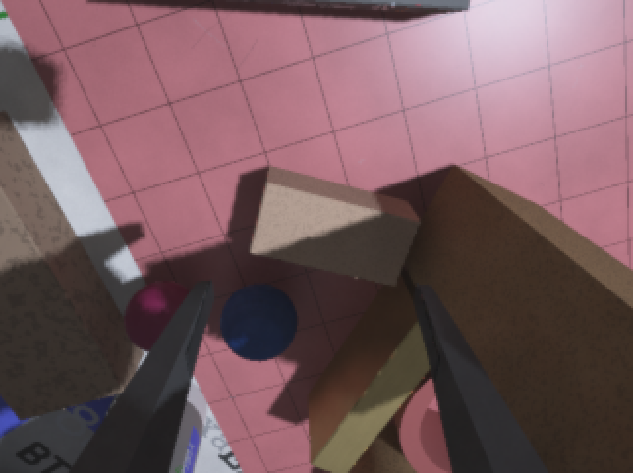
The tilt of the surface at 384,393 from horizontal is 0°.
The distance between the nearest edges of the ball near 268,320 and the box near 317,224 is 0.9 inches.
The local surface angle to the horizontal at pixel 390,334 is 90°.
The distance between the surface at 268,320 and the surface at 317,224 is 2.1 inches.
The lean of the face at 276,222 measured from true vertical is 90°.
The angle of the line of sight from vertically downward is 24°.
